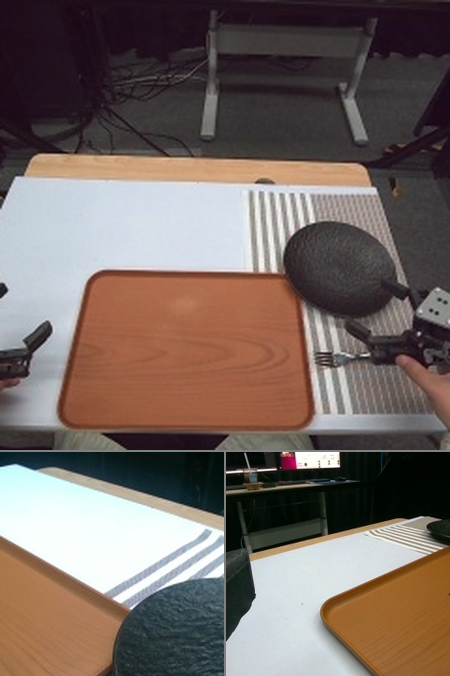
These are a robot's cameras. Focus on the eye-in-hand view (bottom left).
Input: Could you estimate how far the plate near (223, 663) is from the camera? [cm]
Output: Roughly 23.1 cm from the viewpoint.
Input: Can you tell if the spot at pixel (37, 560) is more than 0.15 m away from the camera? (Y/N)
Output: Y.
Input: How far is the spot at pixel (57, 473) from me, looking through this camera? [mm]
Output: It's roughly 765 mm from the lens.
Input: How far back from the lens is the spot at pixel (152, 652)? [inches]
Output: Around 9.0 in.
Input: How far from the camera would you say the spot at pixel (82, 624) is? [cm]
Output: The camera is 27.7 cm from the spot at pixel (82, 624).
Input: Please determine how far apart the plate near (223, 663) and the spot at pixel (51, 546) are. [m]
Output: ~0.257 m
